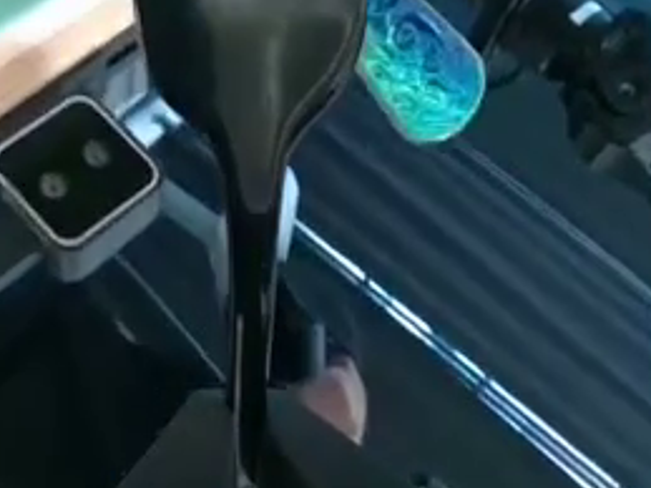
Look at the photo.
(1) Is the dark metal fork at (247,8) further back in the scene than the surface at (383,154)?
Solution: no
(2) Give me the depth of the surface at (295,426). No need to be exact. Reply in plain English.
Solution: Roughly 0.1 m from the viewpoint.
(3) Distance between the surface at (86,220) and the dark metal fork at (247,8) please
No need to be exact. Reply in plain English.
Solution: The distance is about 0.2 m.
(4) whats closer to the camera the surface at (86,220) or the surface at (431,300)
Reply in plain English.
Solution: The surface at (86,220), by the look of it.
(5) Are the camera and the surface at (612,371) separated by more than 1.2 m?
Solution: yes
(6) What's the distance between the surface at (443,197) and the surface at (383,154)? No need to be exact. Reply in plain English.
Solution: Around 0.2 m.
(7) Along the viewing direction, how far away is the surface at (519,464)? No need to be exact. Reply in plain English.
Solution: Maybe 1.8 m.
